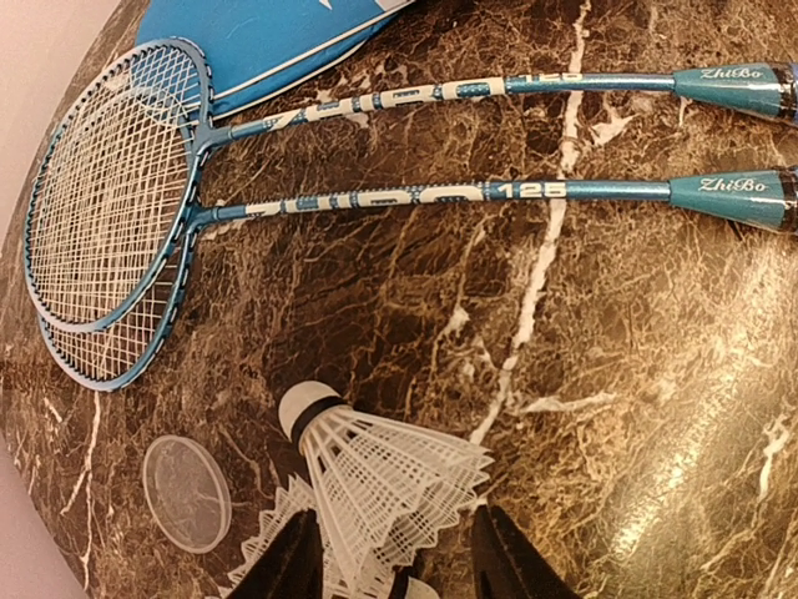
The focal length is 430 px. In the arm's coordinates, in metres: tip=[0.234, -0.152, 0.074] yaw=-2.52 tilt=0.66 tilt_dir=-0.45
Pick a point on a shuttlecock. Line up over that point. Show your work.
Shuttlecock: at (392, 481)
Spot straight below the gripper: (455, 470)
Offset right in the picture ~ -0.019 m
Offset up in the picture ~ 0.000 m
Picture right, in the arm's axes = (cos(yaw), sin(yaw)) = (cos(-2.52), sin(-2.52)) = (-0.813, -0.582)
Picture up, in the arm's axes = (-sin(yaw), cos(yaw)) = (0.582, -0.813)
Move = offset right * picture right + offset up * picture up = -0.019 * (-0.813, -0.582) + 0.000 * (0.582, -0.813) = (0.015, 0.011) m
Goal = tip + move = (0.234, -0.152) + (0.015, 0.011) = (0.249, -0.141) m
Distance to move = sqrt(0.015**2 + 0.011**2) = 0.019 m
Lined up to begin with (within 0.02 m)? 0.019 < 0.02, so yes
